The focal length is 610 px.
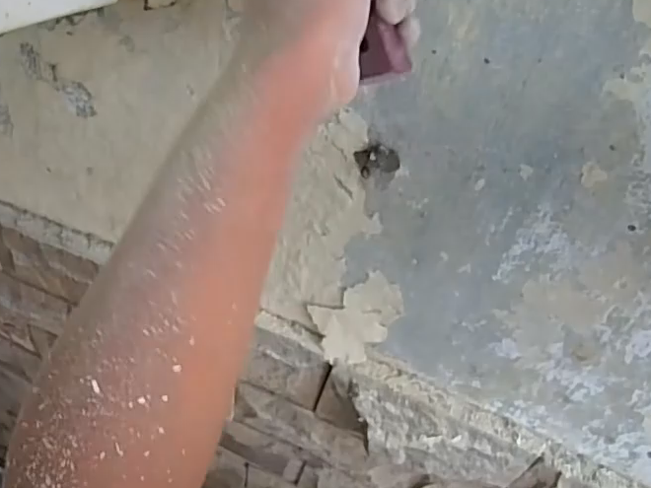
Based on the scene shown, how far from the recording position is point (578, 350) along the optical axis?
1.427ft

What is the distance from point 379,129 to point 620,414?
308 mm

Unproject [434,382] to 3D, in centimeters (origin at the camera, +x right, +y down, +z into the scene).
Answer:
(9.9, 12.2, 53.0)

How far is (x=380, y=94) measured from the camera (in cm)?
36.6

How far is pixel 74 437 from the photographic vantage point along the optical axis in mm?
200

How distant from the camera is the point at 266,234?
0.244 m

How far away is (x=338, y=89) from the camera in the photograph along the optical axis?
0.252m

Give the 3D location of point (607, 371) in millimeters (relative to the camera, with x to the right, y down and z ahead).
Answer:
(224, 89, 434)

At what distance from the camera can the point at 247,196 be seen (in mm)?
231

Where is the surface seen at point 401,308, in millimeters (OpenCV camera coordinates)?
(61, 51, 483)

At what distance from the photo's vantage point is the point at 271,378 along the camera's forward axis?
0.586 meters

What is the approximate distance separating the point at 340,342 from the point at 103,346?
13.25 inches

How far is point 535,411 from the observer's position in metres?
0.498

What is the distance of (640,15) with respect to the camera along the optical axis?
26.6 centimetres
